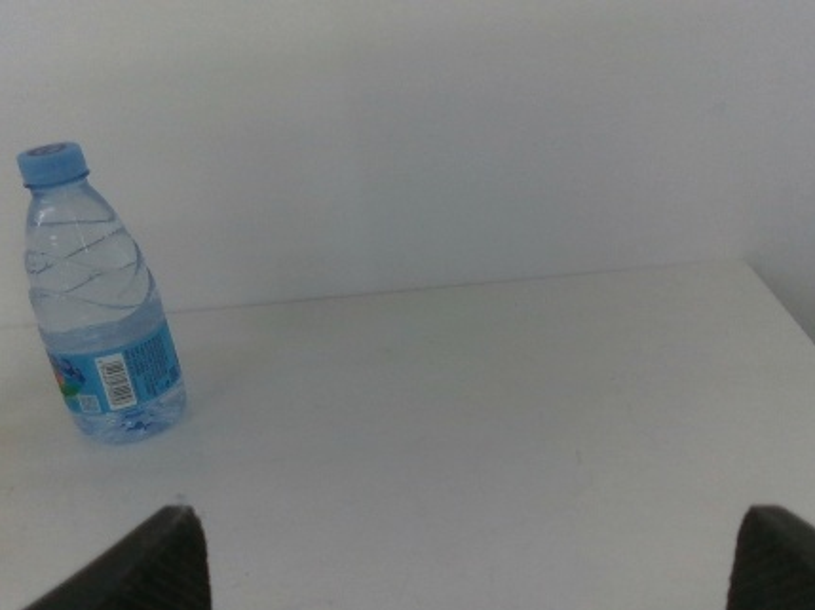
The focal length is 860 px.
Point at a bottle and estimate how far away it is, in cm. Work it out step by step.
Location: (95, 303)
Edge pixels: (50, 145), (136, 439)
Size in pixels = √((136 − 50)² + (439 − 145)²) = 306 px
Physical size ≈ 16.7 cm
Depth = focal length × physical size ÷ size in pixels = 860 × 16.7 ÷ 306 = 46.9 cm
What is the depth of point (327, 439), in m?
0.481
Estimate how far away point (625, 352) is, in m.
0.540
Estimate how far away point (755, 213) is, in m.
0.626
